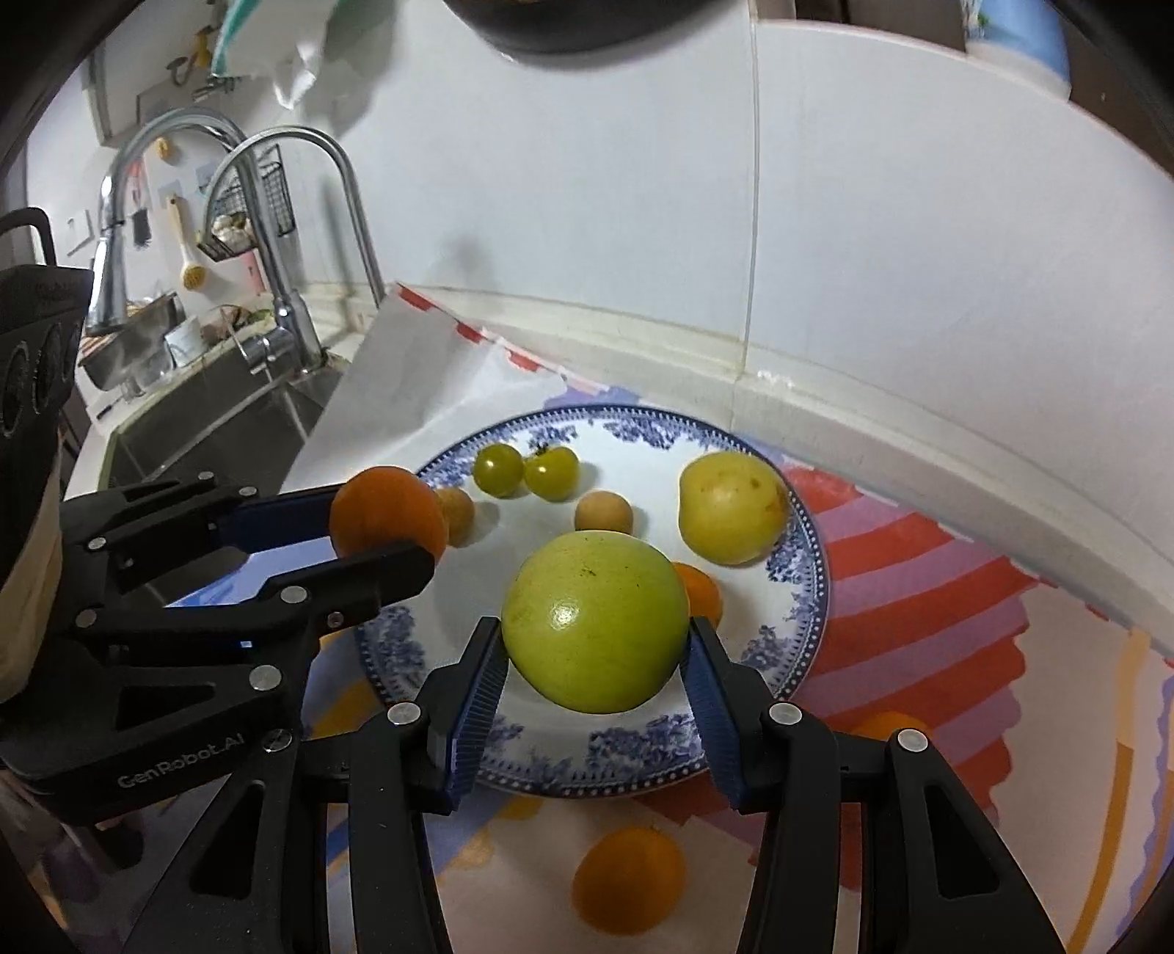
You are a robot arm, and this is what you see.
Prompt: Would the claim 'the small orange seen at (385, 505) sits to the left of the green fruit seen at (596, 607) from the camera's view' be accurate?
Response: Yes

Prompt: Measuring horizontal pixel position from the image's left edge, is the small orange seen at (385, 505) farther from that edge than the green fruit seen at (596, 607)?
Response: No

